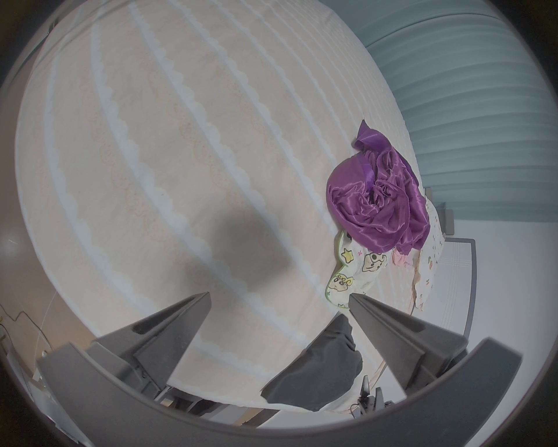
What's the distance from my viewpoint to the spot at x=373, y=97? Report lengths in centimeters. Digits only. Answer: 37.4
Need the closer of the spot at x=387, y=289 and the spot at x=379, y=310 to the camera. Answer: spot at x=379, y=310
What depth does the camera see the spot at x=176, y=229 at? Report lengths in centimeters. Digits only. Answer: 12.1
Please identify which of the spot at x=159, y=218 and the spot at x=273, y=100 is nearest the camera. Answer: spot at x=159, y=218
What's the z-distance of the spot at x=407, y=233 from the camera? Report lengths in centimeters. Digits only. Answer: 21.3
